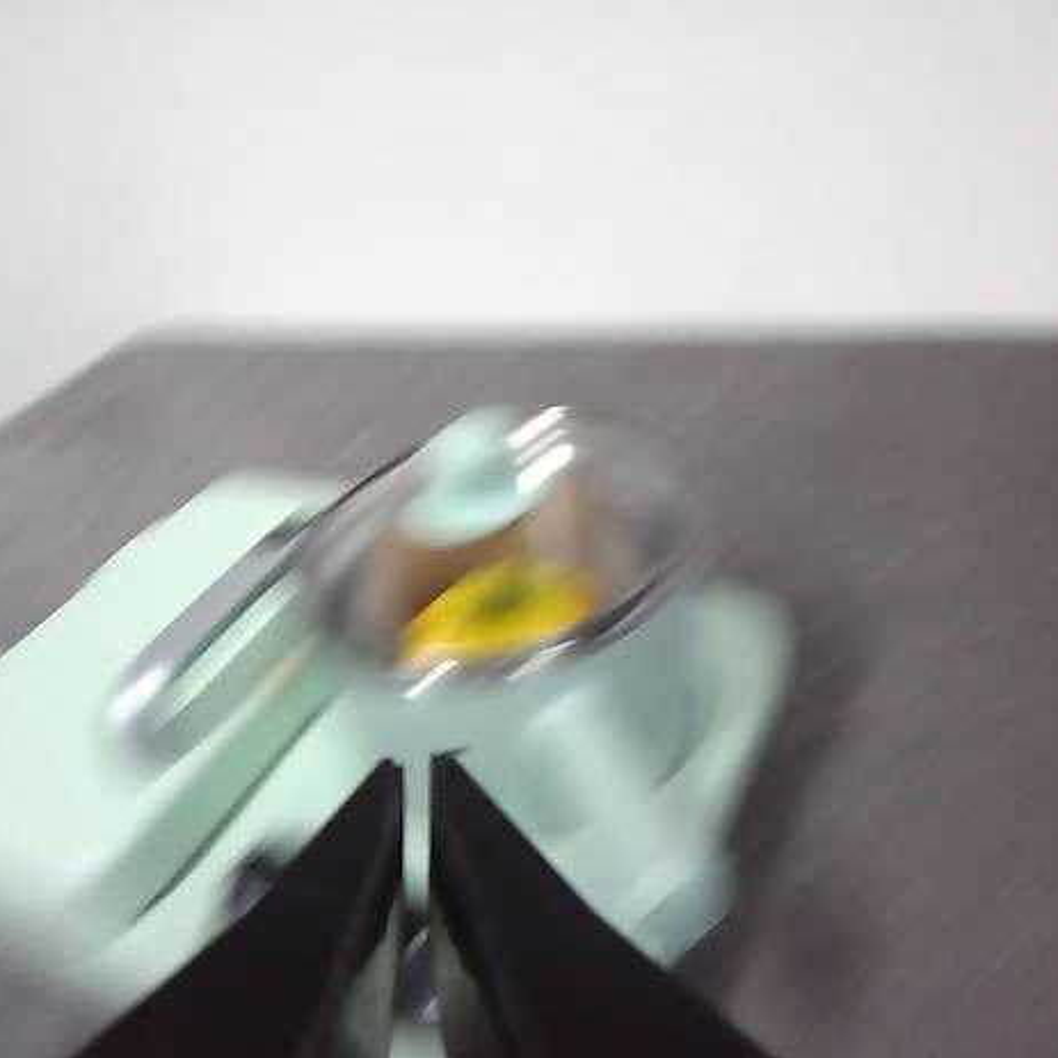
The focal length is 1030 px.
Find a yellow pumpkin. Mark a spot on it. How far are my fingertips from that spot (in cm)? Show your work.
Where the fingertips would meet: at (419, 793), depth ~ 12.3 cm
Yellow pumpkin: at (497, 604), depth ~ 42.8 cm
Forward = object depth - fingertip depth = 42.8 - 12.3 = 30.5 cm
Right of the fingertips ~ 3.5 cm
Down from the fingertips ~ -0.5 cm
Distance = sqrt(forward**2 + right**2 + down**2) = sqrt(30.5**2 + 3.5**2 + (-0.5)**2) = 30.7 cm
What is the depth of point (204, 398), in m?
0.970
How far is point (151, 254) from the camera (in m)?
1.091
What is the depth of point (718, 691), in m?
0.427
